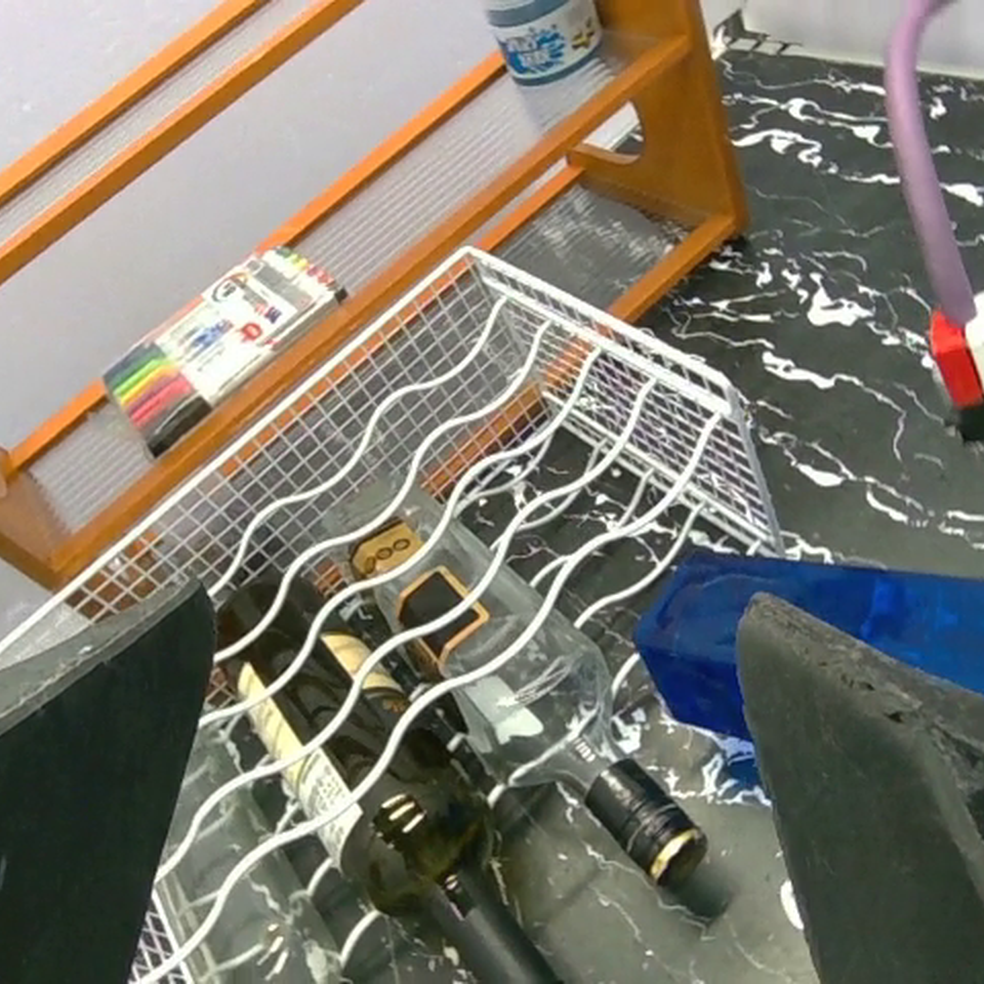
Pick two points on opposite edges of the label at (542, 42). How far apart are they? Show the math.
True size: about 6.3 cm
Opposite edges: (499, 42), (599, 42)
Apparent size = 599 - 499 = 100 px
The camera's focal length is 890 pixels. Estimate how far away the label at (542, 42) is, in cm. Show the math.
Depth = focal length * true size / apparent size = 890 * 6.3 / 100 = 56.1 cm
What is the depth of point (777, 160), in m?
0.673
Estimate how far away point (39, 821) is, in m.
0.094
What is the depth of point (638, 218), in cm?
69.6
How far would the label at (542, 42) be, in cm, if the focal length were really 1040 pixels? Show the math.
Depth = focal length * true size / apparent size = 1040 * 6.3 / 100 = 65.5 cm
